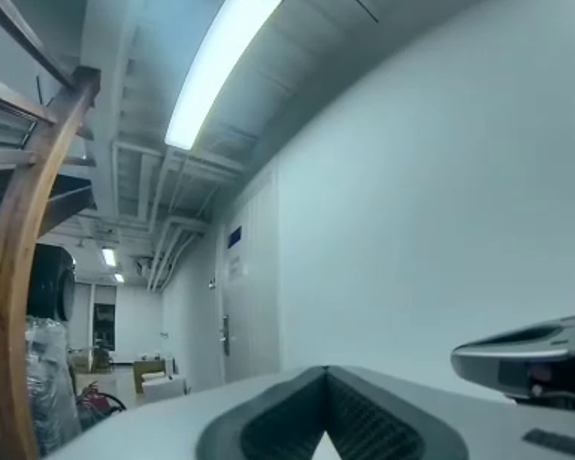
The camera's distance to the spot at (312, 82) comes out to 1.32 m.
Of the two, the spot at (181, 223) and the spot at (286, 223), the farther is the spot at (181, 223).
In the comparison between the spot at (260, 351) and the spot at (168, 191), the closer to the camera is the spot at (260, 351).
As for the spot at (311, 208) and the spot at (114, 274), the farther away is the spot at (114, 274).
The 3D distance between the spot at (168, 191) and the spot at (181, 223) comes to 0.37 m.
